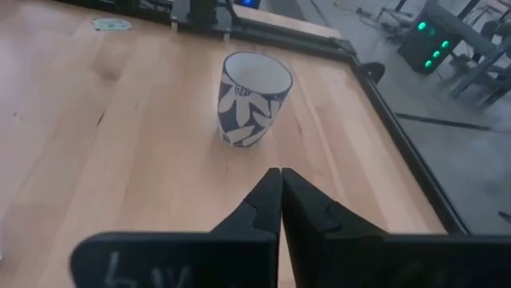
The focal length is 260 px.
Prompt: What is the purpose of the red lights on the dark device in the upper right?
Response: The lights are green, not red; their purpose is unclear.

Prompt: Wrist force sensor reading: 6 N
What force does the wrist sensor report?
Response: 6 N

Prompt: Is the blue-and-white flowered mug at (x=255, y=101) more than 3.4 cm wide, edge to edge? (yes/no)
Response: yes

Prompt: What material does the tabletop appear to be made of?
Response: Wood

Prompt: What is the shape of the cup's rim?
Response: Round

